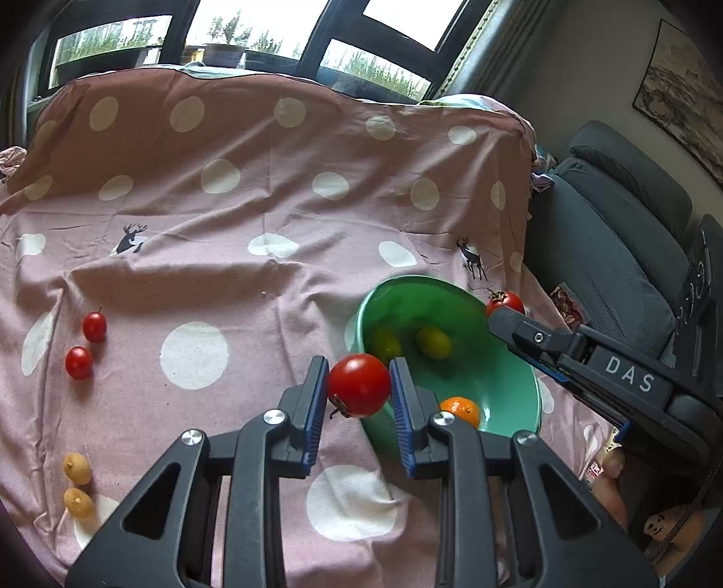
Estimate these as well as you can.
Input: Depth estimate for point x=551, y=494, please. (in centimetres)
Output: 4.5 centimetres
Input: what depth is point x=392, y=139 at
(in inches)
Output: 20.3 inches
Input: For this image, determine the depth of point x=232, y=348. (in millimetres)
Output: 231 millimetres
